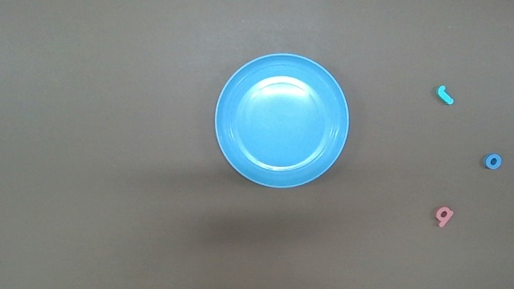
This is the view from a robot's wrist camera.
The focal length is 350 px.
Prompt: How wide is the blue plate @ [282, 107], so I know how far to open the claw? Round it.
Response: 20 centimetres

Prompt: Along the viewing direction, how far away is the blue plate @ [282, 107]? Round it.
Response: 53 centimetres

